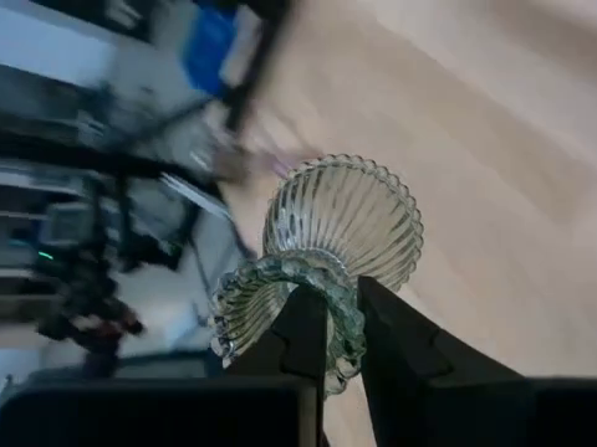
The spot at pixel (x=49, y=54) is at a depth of 408.7 cm.
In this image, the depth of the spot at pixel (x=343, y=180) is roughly 15.8 cm.
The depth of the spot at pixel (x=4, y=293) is 424.1 cm.
